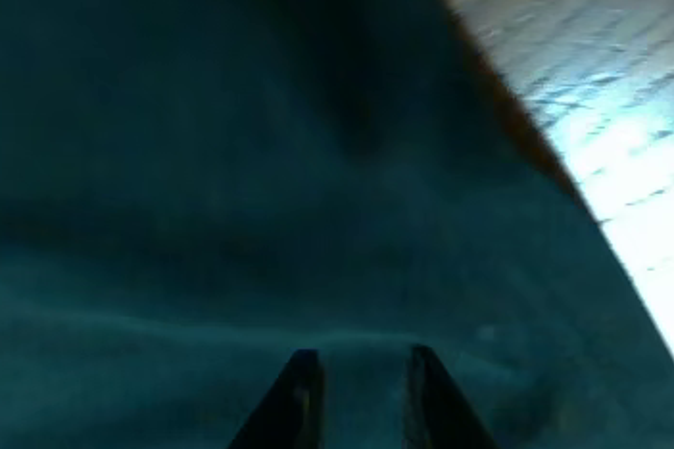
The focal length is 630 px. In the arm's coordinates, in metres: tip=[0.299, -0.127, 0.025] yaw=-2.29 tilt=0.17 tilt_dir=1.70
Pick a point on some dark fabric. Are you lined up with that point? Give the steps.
Dark fabric: at (143, 169)
Going straight down, the gripper lands at: (386, 245)
Error right in the picture ≈ -0.048 m
Error up in the picture ≈ 0.015 m
Picture right, in the arm's axes = (cos(yaw), sin(yaw)) = (cos(-2.29), sin(-2.29)) = (-0.659, -0.752)
Picture up, in the arm's axes = (-sin(yaw), cos(yaw)) = (0.752, -0.659)
Move = error right × picture right + error up × picture up = -0.048 × (-0.659, -0.752) + 0.015 × (0.752, -0.659) = (0.043, 0.026) m
New position = tip + move = (0.299, -0.127) + (0.043, 0.026) = (0.342, -0.101) m
Distance to move = √(0.043² + 0.026²) = 0.050 m
Lined up (within 0.02 m)? 0.050 ≥ 0.02, so no
